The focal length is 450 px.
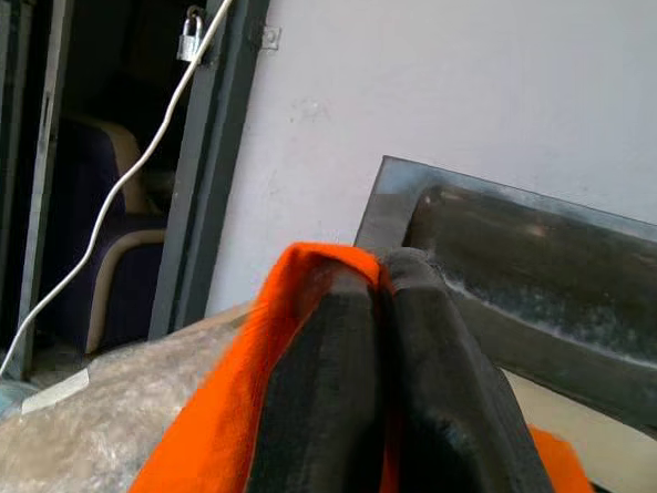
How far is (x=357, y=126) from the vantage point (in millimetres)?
687

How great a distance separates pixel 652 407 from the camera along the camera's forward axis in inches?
15.47

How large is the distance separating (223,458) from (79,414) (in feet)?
0.72

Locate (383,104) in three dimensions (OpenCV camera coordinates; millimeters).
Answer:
(82, -211, 661)

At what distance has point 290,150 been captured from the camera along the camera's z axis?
74.9 cm

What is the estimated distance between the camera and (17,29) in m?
1.14

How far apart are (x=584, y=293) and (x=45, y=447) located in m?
0.45

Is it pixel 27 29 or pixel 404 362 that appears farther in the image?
pixel 27 29

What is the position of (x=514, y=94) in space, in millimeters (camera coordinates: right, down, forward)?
(244, -199, 579)

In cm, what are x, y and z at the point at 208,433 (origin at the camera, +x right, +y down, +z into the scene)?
(-1.9, 2.9, 7.0)

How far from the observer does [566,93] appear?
55.2 cm

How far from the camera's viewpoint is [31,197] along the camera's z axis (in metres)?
1.32

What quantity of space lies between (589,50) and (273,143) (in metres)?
0.48

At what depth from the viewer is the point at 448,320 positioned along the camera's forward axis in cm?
6.7

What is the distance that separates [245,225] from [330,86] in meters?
0.29

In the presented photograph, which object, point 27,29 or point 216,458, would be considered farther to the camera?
point 27,29

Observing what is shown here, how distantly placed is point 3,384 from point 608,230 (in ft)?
3.97

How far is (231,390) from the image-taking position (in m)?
0.07

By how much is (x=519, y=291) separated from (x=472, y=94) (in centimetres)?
28.5

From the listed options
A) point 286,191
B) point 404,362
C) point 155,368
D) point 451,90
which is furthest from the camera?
point 286,191

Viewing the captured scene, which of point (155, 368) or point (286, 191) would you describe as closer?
point (155, 368)

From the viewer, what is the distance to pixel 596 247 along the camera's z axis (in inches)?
17.51

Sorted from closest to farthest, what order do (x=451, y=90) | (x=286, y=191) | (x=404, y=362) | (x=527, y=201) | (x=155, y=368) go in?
1. (x=404, y=362)
2. (x=155, y=368)
3. (x=527, y=201)
4. (x=451, y=90)
5. (x=286, y=191)
